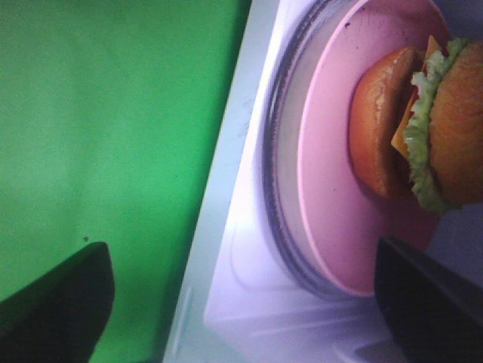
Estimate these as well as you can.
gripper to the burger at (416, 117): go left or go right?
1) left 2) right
2)
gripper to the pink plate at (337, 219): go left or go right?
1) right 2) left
1)
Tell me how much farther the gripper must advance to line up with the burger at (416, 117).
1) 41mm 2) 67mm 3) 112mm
3)
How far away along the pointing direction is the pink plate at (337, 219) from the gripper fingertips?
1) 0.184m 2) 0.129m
2)
